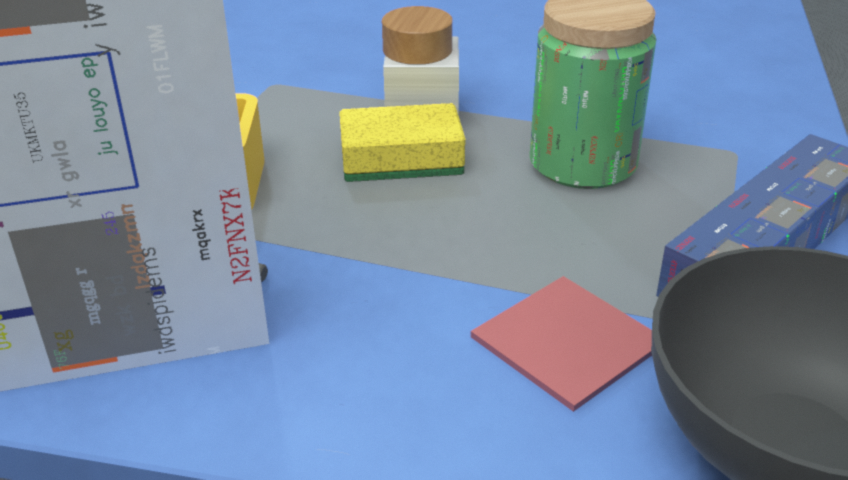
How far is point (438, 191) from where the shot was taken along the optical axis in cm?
64.3

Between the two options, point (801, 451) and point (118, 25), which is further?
point (801, 451)

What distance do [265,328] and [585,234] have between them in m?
0.219

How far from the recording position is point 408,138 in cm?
64.2

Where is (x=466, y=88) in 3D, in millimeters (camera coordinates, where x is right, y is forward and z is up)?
(36, 776, 127)

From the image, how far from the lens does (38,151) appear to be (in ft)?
1.364

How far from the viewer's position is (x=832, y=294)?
0.479m

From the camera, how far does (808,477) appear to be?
1.188 ft

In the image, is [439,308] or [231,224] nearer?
[231,224]

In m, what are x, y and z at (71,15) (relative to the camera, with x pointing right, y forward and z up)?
(-0.147, 0.386, 0.094)

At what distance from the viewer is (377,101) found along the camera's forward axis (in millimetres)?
756

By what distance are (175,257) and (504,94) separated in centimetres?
38.0

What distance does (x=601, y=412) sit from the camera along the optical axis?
1.541 ft

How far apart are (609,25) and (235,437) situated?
33.4 centimetres

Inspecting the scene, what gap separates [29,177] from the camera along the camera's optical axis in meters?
0.421

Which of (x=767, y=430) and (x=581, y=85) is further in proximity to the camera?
(x=581, y=85)

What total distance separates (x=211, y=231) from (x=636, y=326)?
23.8 centimetres
